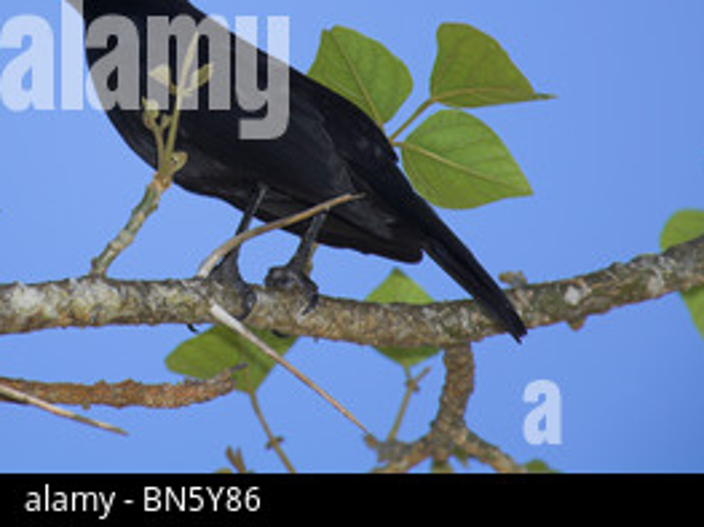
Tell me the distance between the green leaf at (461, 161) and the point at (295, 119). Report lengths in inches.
4.5
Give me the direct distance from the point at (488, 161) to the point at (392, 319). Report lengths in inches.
3.4
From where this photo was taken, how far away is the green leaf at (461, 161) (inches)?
33.3
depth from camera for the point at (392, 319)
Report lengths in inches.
33.4
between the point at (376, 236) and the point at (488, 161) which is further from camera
point at (376, 236)
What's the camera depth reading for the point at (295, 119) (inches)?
36.8
